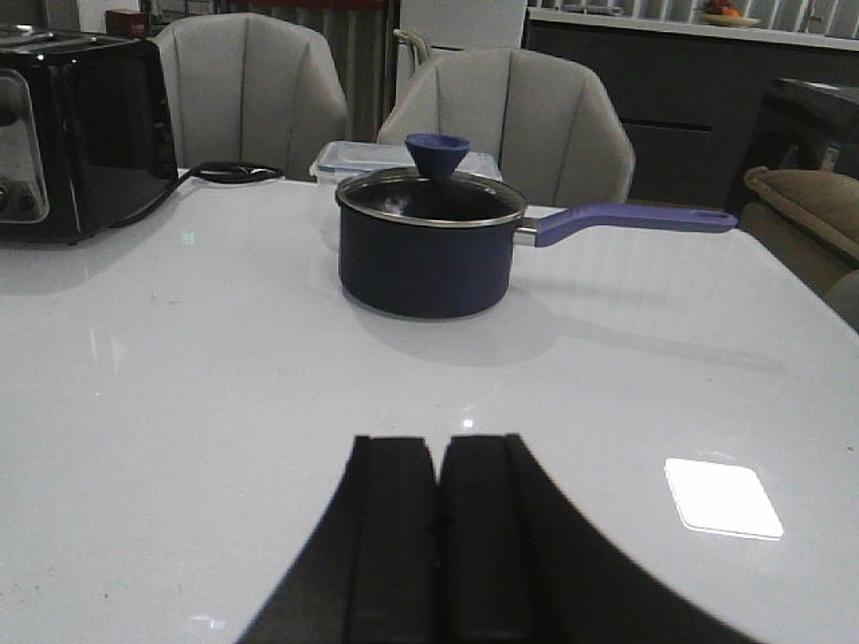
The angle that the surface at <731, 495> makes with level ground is 0°.
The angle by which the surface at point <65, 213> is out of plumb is 7°.
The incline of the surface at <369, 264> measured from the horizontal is 86°.
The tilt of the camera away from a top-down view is 63°.
